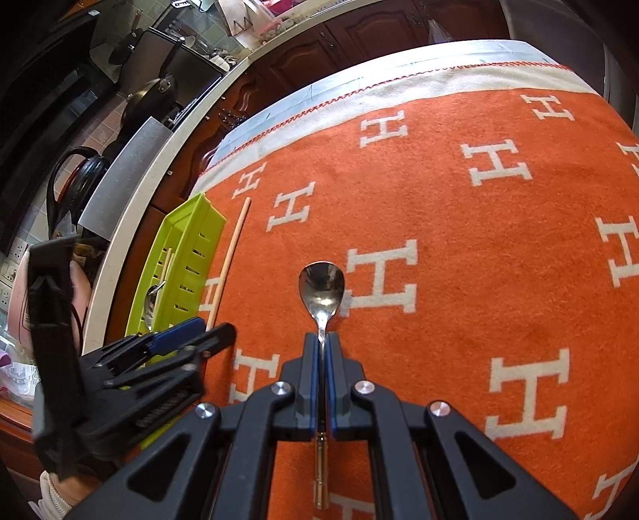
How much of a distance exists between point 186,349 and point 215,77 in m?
1.077

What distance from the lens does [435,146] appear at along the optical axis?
0.501 feet

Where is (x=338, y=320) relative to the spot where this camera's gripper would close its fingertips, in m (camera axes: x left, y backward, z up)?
(-0.010, -0.014, 0.010)

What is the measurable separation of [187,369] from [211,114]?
0.725m

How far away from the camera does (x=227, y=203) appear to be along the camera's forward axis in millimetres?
287

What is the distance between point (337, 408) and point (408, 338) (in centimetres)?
6.2

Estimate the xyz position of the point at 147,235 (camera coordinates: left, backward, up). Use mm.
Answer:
(350, -402, 82)

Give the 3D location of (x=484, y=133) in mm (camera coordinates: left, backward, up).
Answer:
(-127, -133, 110)

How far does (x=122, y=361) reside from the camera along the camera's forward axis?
13.0 cm

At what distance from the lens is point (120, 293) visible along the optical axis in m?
0.338

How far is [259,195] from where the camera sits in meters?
0.251

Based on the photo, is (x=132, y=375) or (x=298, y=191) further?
(x=298, y=191)

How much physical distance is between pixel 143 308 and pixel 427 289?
0.324 meters

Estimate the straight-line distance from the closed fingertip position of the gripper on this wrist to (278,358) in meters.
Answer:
0.043

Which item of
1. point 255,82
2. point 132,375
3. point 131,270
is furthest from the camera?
point 255,82

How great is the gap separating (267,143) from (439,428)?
354 mm

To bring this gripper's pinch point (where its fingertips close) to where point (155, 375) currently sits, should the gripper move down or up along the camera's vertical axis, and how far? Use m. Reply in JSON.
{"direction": "down", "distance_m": 0.021}

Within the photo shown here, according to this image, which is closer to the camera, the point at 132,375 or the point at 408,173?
the point at 132,375

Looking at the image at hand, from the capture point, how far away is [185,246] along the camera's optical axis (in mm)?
219

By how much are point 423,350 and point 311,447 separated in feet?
0.280

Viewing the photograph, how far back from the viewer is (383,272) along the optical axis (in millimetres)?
141

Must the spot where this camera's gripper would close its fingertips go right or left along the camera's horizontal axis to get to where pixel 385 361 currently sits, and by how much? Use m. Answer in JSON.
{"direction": "right", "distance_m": 0.033}

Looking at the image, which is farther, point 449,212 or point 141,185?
point 141,185

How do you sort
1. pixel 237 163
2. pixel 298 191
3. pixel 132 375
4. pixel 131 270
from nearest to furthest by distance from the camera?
1. pixel 132 375
2. pixel 298 191
3. pixel 237 163
4. pixel 131 270

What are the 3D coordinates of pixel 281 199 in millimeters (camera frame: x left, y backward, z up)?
(37, -224, 73)

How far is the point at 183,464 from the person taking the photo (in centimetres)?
4.2

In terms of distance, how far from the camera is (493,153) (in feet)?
0.408
